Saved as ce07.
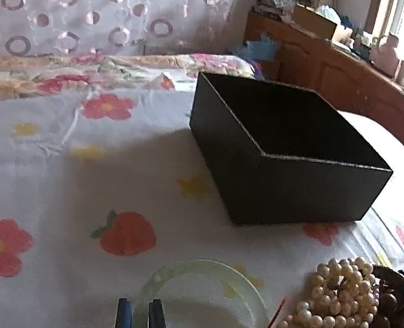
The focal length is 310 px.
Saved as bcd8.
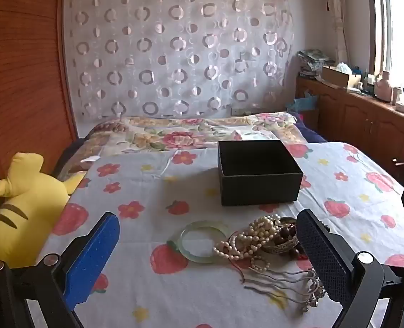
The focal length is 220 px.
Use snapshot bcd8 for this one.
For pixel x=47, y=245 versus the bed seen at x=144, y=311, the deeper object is pixel x=47, y=245.
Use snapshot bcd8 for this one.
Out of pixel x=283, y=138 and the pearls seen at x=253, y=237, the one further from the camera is pixel x=283, y=138.
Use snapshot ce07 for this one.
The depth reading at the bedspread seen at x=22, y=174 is 189 mm.
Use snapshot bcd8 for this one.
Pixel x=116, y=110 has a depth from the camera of 2039 mm.
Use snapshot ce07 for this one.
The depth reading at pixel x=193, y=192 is 210 mm.
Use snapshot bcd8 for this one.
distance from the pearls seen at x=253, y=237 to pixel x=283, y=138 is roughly 1031 mm
